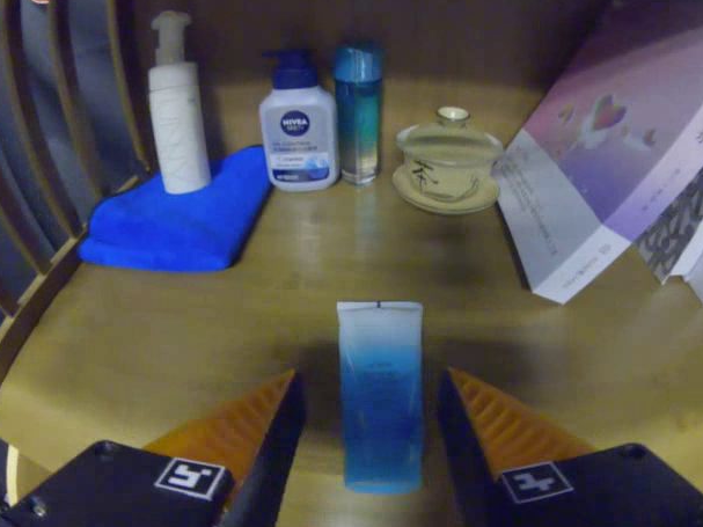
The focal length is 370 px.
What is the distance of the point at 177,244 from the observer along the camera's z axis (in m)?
0.24

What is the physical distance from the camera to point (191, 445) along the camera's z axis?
90 mm

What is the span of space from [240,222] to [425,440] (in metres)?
0.20

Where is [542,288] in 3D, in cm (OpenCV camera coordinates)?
(11.2, 1.9, 20.0)

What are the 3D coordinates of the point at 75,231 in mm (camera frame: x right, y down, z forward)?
(-227, -23, 241)

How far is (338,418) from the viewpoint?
159mm

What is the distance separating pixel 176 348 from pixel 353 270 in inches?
4.89

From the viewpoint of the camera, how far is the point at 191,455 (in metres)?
0.09

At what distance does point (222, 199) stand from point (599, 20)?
0.36 metres

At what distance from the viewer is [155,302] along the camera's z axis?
0.716 feet

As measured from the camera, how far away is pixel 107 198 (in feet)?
0.84

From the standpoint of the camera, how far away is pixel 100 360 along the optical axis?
0.585ft

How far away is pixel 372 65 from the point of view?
24.0 cm

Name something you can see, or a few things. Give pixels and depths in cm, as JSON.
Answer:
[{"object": "wooden countertop", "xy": [581, 352], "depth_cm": 17.4}]

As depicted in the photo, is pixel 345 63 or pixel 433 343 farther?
pixel 345 63

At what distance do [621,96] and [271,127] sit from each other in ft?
0.83

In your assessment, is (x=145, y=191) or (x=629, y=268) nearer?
(x=629, y=268)
